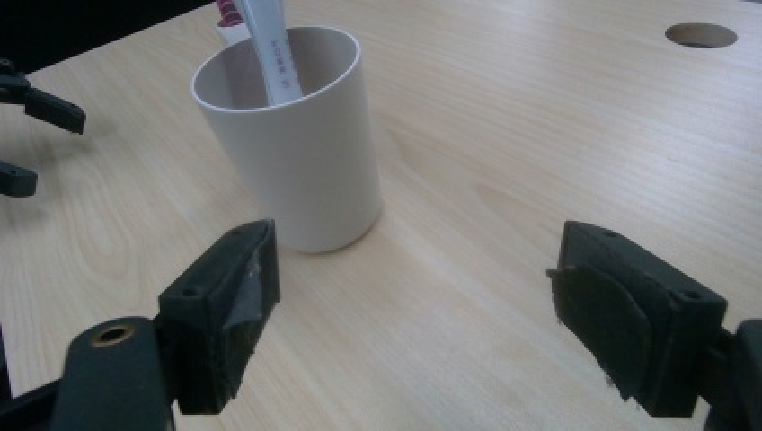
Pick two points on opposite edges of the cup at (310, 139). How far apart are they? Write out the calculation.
True span ≈ 6.7 cm
Edges: (225, 151), (371, 131)
Apparent span = √((371 − 225)² + (151 − 131)²) = 147 px
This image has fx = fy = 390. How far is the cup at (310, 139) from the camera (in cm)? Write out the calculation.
Distance = focal length × true span ÷ apparent span = 390 × 6.7 ÷ 147 = 17.8 cm
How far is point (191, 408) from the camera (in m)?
0.070
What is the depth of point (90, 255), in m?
0.246
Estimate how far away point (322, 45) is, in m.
0.199
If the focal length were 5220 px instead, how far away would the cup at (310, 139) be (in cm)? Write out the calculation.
Distance = focal length × true span ÷ apparent span = 5220 × 6.7 ÷ 147 = 237.9 cm
